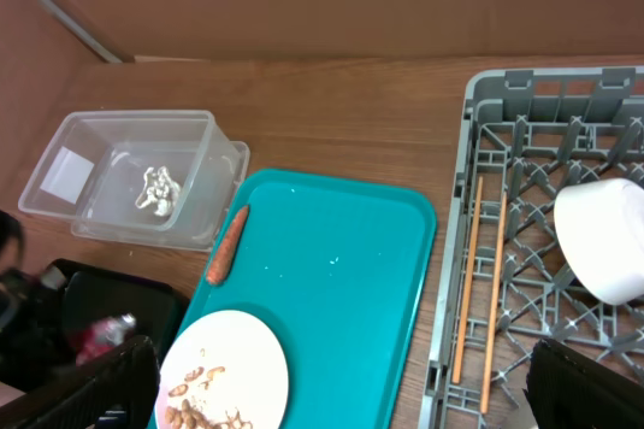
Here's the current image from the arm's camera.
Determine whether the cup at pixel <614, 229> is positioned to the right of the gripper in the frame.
yep
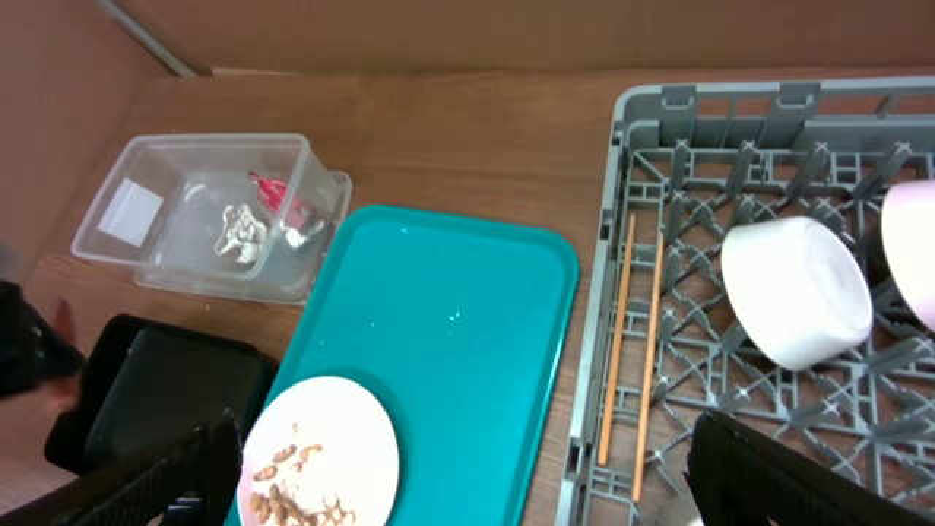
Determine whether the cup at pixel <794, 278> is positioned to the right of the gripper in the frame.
yep
